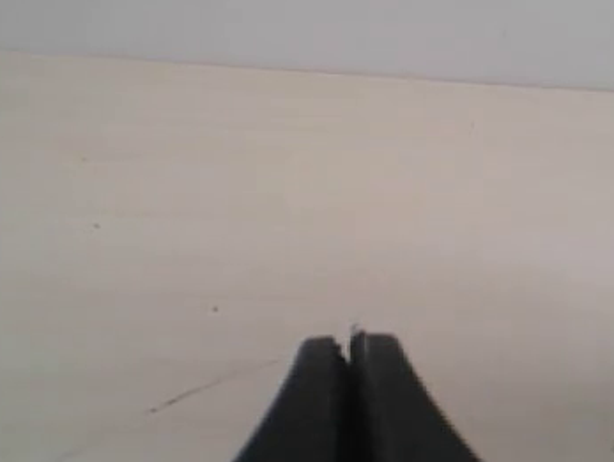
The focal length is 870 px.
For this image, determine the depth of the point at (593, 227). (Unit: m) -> 0.536 m
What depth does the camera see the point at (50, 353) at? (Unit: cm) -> 40.5 cm
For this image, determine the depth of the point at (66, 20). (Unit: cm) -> 65.1 cm
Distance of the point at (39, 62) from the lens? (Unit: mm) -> 651 mm
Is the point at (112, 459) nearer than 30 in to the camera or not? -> Yes
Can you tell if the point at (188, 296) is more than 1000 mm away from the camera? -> No
